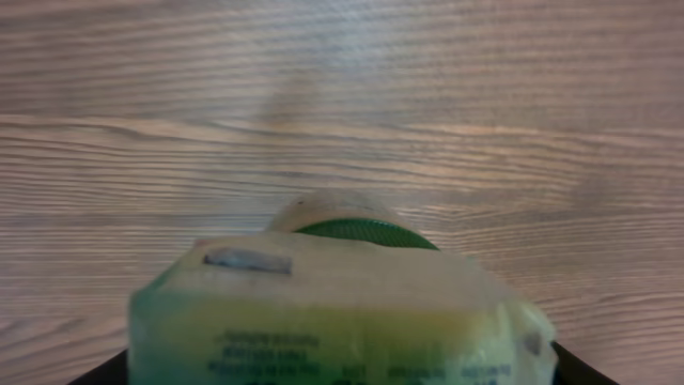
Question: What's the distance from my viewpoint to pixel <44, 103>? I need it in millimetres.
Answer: 238 millimetres

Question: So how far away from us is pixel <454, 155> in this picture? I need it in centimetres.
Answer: 28.5 centimetres

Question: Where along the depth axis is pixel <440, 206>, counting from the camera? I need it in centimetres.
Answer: 29.7 centimetres

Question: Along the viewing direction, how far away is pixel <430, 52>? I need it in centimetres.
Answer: 26.0 centimetres

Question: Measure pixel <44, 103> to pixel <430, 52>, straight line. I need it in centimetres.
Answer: 27.7 centimetres

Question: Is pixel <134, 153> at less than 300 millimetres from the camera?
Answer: yes

